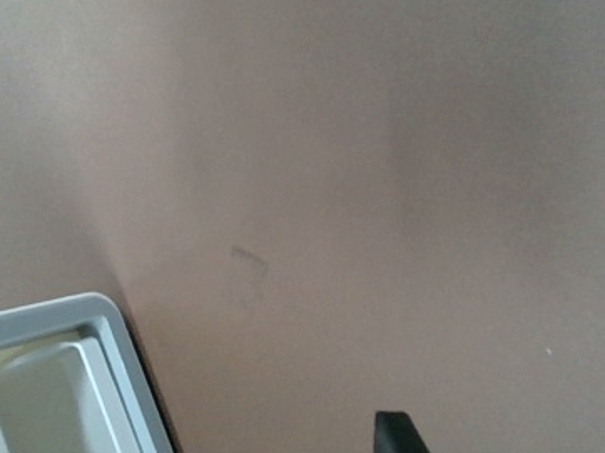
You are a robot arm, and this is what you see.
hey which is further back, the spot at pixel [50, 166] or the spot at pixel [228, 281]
The spot at pixel [50, 166].

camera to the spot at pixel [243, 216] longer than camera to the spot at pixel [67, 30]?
No.

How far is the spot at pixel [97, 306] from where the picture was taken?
Roughly 29.8 centimeters.

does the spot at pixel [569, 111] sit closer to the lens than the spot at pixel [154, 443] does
Yes.

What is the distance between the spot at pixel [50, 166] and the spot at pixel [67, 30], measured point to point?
Roughly 7.3 centimeters.

